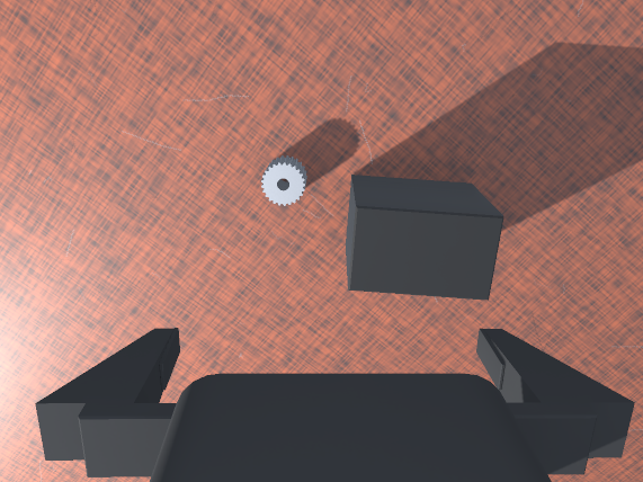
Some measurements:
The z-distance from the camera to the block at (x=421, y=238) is 23 cm.
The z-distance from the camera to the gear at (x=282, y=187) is 28 cm.
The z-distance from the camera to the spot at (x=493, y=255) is 23 cm.
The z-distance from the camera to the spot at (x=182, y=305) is 31 cm.
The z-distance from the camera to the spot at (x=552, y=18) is 26 cm.
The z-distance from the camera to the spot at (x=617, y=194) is 29 cm.
